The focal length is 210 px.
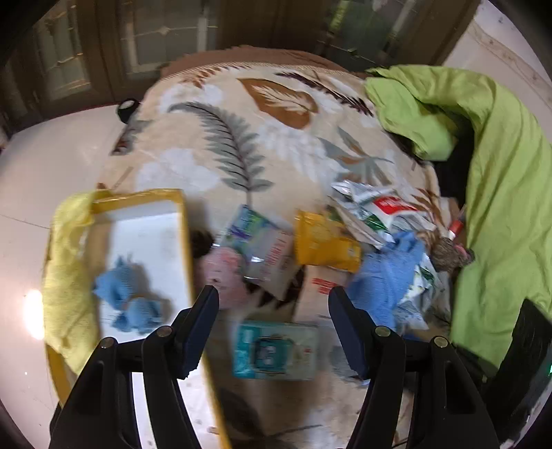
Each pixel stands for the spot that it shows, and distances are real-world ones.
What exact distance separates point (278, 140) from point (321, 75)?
0.260m

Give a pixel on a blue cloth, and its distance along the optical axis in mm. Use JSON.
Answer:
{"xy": [390, 276], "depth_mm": 175}

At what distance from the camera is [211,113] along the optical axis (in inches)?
10.71

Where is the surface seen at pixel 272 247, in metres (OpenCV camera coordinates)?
(-0.002, 0.013, 0.211)

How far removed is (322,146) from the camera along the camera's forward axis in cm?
29.0

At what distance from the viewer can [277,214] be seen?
23.7cm

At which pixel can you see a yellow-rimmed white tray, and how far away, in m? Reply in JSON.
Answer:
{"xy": [152, 242], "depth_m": 0.194}

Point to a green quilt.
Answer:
[500, 173]

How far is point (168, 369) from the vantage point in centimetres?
5.3

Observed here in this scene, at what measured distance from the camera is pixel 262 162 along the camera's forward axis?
25.7cm

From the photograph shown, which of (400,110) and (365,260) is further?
(400,110)

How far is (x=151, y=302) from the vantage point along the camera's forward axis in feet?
0.527

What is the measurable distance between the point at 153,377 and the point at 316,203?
234 mm

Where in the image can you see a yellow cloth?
(67, 276)

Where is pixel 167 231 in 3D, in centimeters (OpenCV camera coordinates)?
(-11.1, -0.2, 20.1)

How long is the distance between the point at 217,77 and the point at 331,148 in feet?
0.812

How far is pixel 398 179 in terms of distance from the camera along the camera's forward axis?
0.311m

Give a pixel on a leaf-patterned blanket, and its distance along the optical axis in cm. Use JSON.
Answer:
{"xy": [242, 131], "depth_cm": 26.8}

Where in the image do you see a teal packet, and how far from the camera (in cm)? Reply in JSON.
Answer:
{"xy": [276, 349], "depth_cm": 17.2}

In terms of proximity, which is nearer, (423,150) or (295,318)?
(295,318)

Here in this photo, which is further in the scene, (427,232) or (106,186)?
(427,232)

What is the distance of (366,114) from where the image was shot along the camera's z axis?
1.213 feet

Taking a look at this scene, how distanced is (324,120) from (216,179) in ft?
0.702
